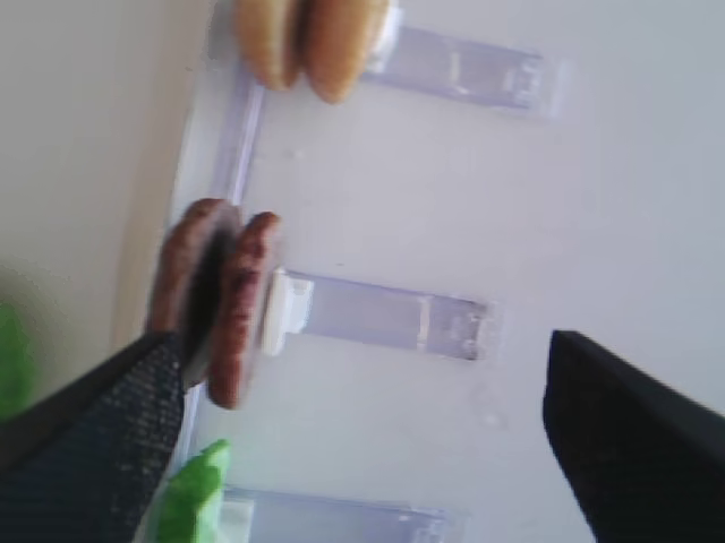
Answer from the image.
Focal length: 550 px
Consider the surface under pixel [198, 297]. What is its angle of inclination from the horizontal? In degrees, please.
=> 72
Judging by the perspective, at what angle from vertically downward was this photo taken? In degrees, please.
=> 5
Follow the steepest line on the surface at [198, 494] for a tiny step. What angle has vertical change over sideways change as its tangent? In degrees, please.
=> 60
